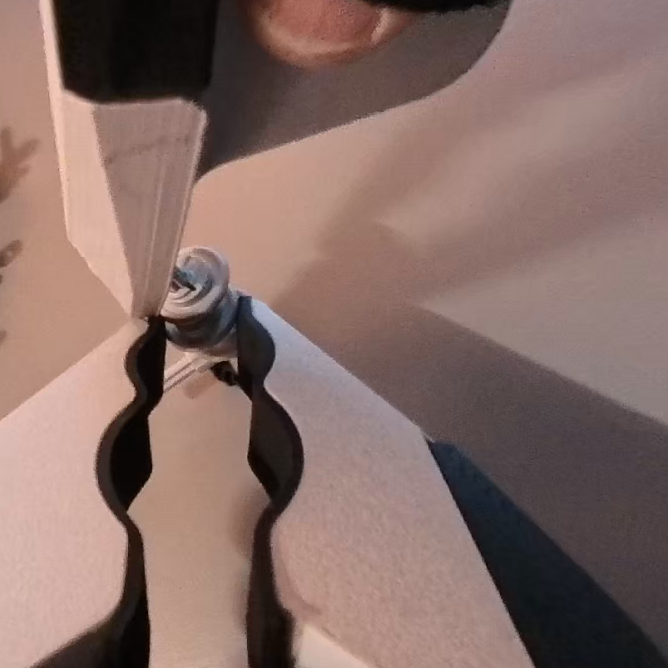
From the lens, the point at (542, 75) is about 185 millimeters away.
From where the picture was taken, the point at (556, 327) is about 157 millimeters away.
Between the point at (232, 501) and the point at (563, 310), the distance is 85 millimeters.
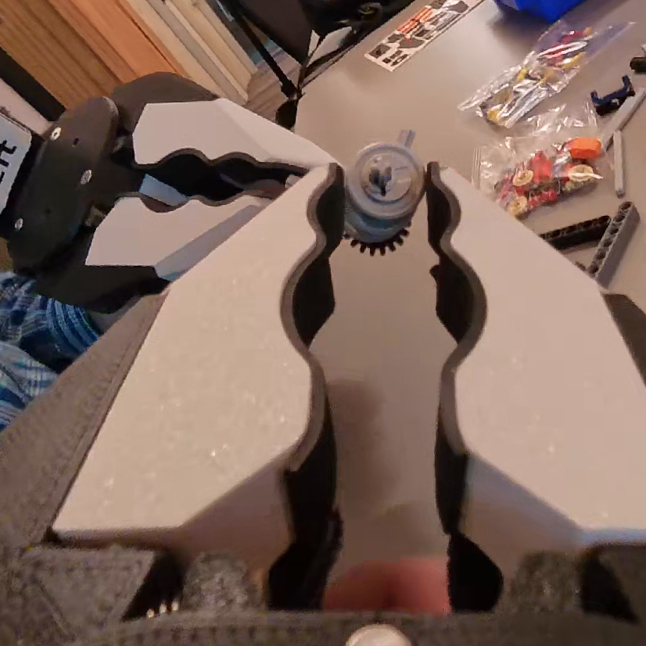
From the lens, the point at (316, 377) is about 82 millimeters away.
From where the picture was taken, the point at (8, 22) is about 736 millimeters away.
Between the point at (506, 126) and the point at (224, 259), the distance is 361 millimeters.
